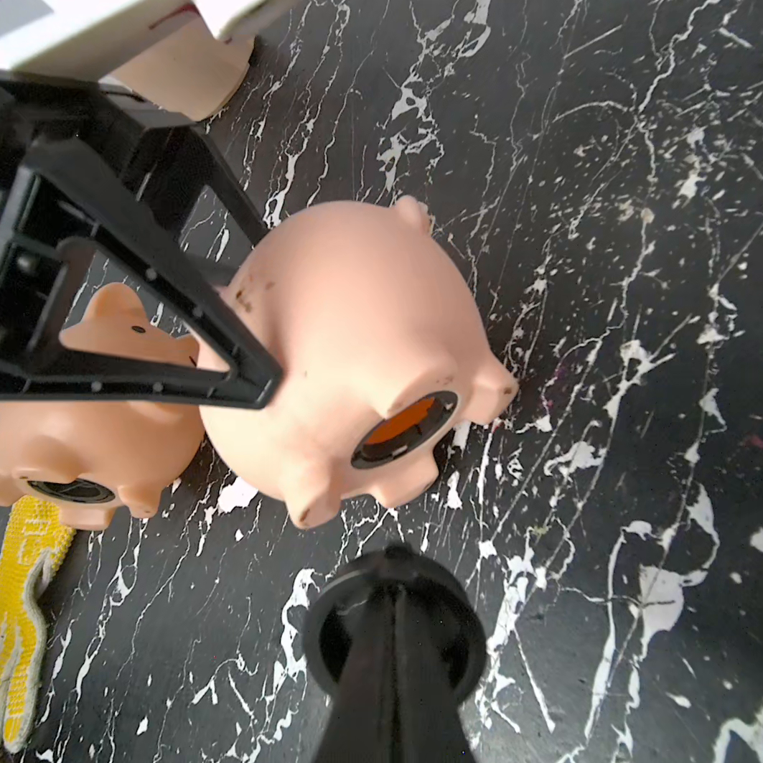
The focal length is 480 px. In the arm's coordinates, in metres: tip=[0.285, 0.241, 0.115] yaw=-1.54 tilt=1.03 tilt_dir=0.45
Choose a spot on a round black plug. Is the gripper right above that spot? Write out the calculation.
Round black plug: at (469, 626)
Spot straight below the gripper: (402, 613)
Error right in the image ≈ 0.017 m
Error up in the image ≈ -0.001 m
Image right, in the arm's axes = (cos(yaw), sin(yaw)) = (cos(-1.54), sin(-1.54)) = (0.031, -1.000)
Image up, in the arm's axes = (-sin(yaw), cos(yaw)) = (1.000, 0.031)
Move = error right × image right + error up × image up = 0.017 × (0.031, -1.000) + (-0.001) × (1.000, 0.031) = (0.000, -0.017) m
Goal = tip + move = (0.285, 0.241) + (0.000, -0.017) = (0.285, 0.224) m
Distance to move = √(0.000² + (-0.017)²) = 0.017 m
Lined up (within 0.02 m)? 0.017 < 0.02, so yes
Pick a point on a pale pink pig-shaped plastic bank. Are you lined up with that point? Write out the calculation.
Pale pink pig-shaped plastic bank: at (349, 349)
Spot straight below the gripper: (402, 613)
Error right in the image ≈ -0.025 m
Error up in the image ≈ 0.063 m
Image right, in the arm's axes = (cos(yaw), sin(yaw)) = (cos(-1.54), sin(-1.54)) = (0.031, -1.000)
Image up, in the arm's axes = (-sin(yaw), cos(yaw)) = (1.000, 0.031)
Move = error right × image right + error up × image up = -0.025 × (0.031, -1.000) + 0.063 × (1.000, 0.031) = (0.062, 0.027) m
Goal = tip + move = (0.285, 0.241) + (0.062, 0.027) = (0.347, 0.268) m
Distance to move = √(0.062² + 0.027²) = 0.068 m
Lined up (within 0.02 m)? 0.068 ≥ 0.02, so no
